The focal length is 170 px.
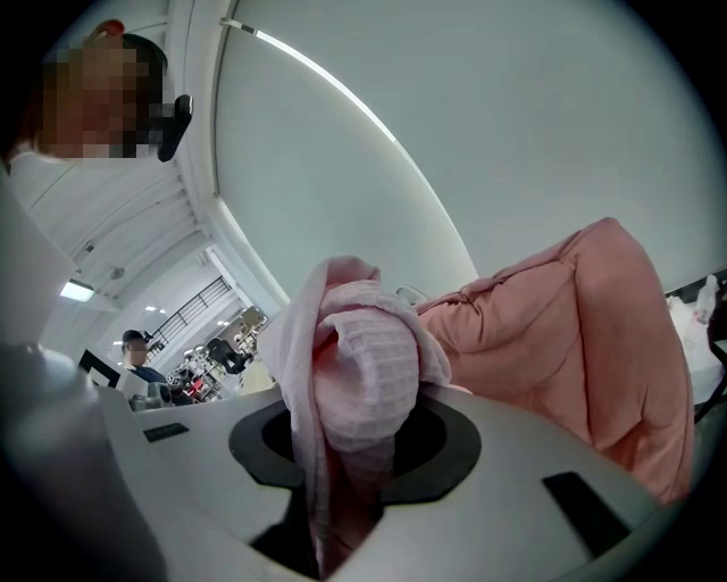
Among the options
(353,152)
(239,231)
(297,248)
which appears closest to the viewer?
(353,152)

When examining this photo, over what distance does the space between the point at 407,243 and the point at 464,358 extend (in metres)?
0.498

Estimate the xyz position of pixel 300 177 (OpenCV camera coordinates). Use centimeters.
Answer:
(-29.9, -55.7, 72.6)

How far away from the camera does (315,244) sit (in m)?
1.006

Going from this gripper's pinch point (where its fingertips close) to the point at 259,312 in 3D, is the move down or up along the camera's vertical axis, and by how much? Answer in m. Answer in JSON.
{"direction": "down", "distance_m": 0.383}

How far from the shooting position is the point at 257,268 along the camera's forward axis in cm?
167.8

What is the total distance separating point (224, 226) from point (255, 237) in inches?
20.06

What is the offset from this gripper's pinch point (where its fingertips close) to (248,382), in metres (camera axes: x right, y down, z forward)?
(-0.941, 0.709, 1.078)

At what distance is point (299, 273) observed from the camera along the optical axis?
1.364m

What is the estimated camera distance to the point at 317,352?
0.086 meters

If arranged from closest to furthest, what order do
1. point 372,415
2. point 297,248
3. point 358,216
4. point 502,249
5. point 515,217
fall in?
point 372,415 < point 515,217 < point 502,249 < point 358,216 < point 297,248

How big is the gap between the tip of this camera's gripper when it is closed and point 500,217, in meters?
0.503

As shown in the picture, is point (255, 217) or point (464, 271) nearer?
point (464, 271)

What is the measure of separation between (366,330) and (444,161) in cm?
49.3

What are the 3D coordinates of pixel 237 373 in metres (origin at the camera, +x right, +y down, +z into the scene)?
(-2.420, 1.606, 2.750)

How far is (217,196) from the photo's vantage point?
146.3 cm

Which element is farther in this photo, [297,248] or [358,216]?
[297,248]

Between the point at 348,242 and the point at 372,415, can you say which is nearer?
the point at 372,415

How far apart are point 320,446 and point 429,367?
71 millimetres

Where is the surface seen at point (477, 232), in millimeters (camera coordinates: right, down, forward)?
(324, -165, 413)

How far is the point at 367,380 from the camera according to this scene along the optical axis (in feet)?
0.236

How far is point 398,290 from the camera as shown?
870 millimetres

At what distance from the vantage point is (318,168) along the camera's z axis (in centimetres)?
64.2

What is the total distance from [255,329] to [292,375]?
3813mm

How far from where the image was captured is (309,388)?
0.073 m

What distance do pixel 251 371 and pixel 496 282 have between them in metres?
1.934

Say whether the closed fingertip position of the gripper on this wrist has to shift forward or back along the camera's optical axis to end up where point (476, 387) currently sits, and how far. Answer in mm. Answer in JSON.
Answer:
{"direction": "forward", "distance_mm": 168}
